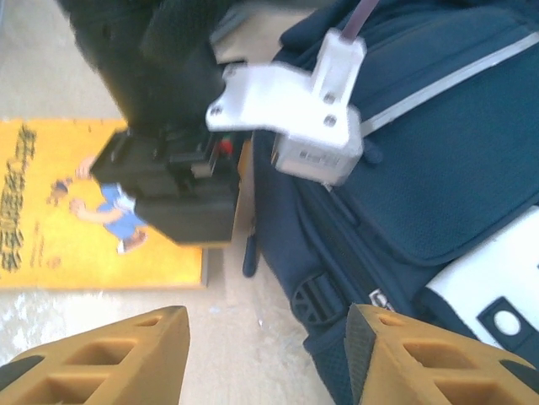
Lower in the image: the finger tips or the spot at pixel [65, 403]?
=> The spot at pixel [65, 403].
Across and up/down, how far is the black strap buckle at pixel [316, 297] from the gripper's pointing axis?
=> Right 0.026 m and down 0.068 m.
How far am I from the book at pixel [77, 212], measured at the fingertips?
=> 0.223 m.
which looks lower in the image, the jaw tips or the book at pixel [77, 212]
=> The jaw tips.
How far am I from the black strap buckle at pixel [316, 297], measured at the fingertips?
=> 0.114 m.
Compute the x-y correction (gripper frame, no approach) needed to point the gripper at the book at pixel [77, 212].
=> Left 0.153 m and down 0.046 m.
